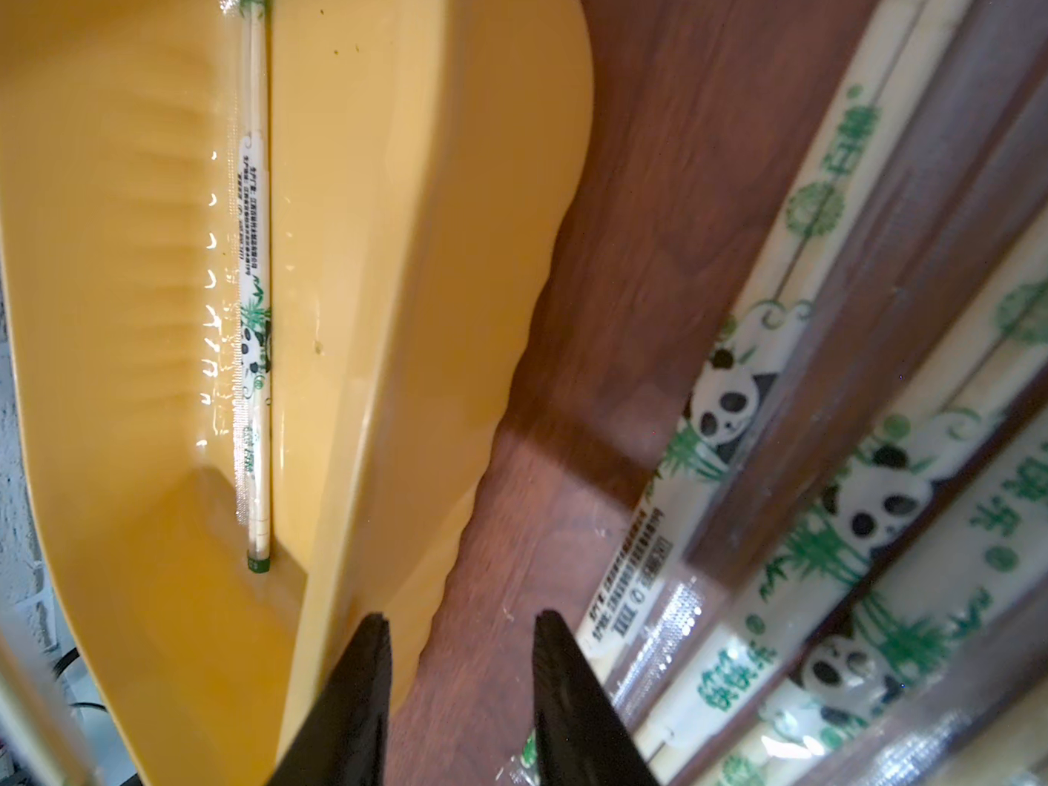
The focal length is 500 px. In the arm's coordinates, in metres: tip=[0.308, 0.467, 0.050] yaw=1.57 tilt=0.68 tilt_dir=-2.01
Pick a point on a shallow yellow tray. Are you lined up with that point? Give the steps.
Shallow yellow tray: pixel (116, 84)
Where the gripper would land, going straight down: (551, 571)
Gap right in the image ≈ -0.146 m
Gap up in the image ≈ 0.120 m
Image right, in the arm's axes = (cos(yaw), sin(yaw)) = (cos(1.57), sin(1.57)) = (0.001, 1.000)
Image up, in the arm's axes = (-sin(yaw), cos(yaw)) = (-1.000, 0.001)
Move = gap right · image right + gap up · image up = -0.146 · (0.001, 1.000) + 0.120 · (-1.000, 0.001) = (-0.120, -0.146) m
New position = tip + move = (0.308, 0.467) + (-0.120, -0.146) = (0.188, 0.321) m
Length of the move = √((-0.120)² + (-0.146)²) = 0.189 m
Lined up (within 0.02 m)? 0.189 ≥ 0.02, so no
